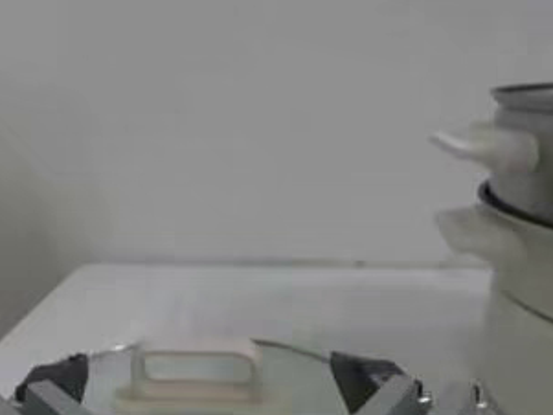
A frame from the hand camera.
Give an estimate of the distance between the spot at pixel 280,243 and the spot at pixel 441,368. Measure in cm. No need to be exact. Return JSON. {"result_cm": 29}
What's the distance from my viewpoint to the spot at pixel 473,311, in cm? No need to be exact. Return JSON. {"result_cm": 62}
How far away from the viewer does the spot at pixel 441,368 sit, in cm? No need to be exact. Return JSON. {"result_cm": 51}
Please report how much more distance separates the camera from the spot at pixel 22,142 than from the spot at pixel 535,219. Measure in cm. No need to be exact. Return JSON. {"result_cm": 35}
